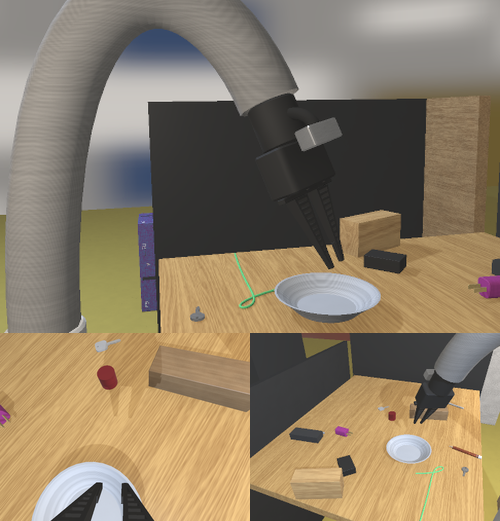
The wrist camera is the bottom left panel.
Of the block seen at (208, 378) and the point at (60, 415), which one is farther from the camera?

I think the point at (60, 415).

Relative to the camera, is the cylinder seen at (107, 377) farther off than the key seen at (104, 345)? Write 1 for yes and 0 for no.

0

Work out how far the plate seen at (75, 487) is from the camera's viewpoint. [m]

Maybe 0.216 m.

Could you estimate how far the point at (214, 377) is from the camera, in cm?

I'd say 20.6 cm.

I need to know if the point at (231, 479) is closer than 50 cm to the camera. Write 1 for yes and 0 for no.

1

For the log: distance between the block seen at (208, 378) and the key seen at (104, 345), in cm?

Best guess: 20.7 cm.

